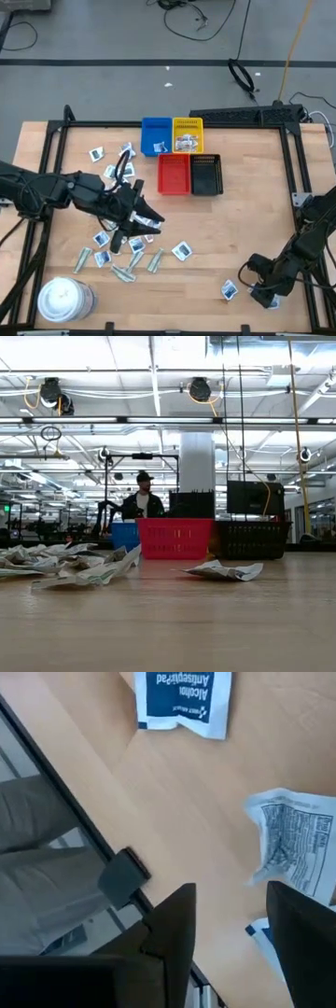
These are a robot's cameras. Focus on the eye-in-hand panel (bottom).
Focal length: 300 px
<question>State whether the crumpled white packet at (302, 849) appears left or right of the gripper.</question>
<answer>right</answer>
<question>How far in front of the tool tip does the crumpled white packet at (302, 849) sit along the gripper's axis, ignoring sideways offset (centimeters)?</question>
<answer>1.0 centimeters</answer>
